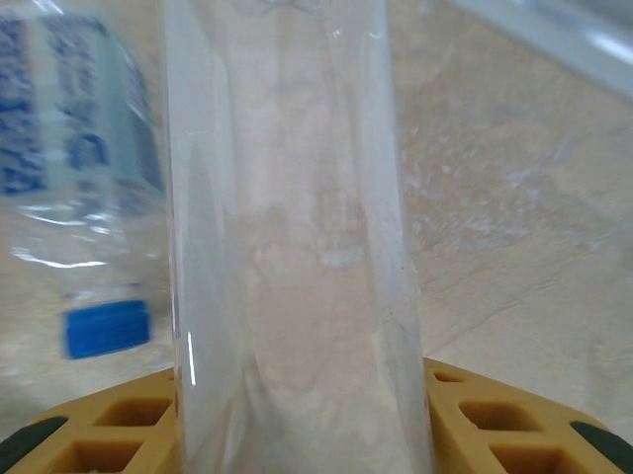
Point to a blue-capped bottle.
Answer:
(79, 197)

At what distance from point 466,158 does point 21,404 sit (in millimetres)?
251

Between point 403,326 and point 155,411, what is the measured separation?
0.048 metres

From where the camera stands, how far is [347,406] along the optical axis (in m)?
0.059

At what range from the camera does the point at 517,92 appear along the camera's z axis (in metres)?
0.210

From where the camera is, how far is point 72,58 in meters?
0.155

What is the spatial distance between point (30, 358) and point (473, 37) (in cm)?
28.7

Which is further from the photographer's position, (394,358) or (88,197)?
(88,197)

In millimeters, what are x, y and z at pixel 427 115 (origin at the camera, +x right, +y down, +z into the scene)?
(61, -64, 209)

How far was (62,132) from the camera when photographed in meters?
0.149

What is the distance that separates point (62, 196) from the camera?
14.6 centimetres

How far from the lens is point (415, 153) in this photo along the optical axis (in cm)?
20.4

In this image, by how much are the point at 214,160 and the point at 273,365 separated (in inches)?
1.31

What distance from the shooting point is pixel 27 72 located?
0.152 m

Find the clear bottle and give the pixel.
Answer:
(297, 197)

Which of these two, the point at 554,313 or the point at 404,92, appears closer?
the point at 554,313

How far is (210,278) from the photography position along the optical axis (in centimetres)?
5.9

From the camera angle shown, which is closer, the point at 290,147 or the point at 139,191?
the point at 290,147

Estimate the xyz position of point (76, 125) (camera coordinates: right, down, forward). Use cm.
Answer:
(-9.2, -4.2, 15.0)
